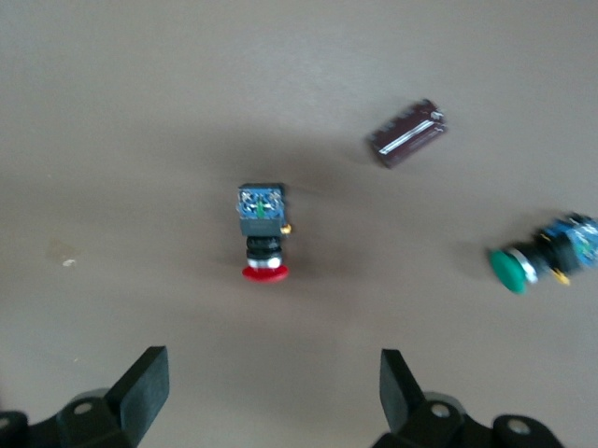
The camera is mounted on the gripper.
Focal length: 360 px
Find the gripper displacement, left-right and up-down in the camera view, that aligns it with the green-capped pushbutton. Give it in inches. Right 7.1 in, then up 0.3 in
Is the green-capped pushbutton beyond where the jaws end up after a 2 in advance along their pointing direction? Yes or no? Yes
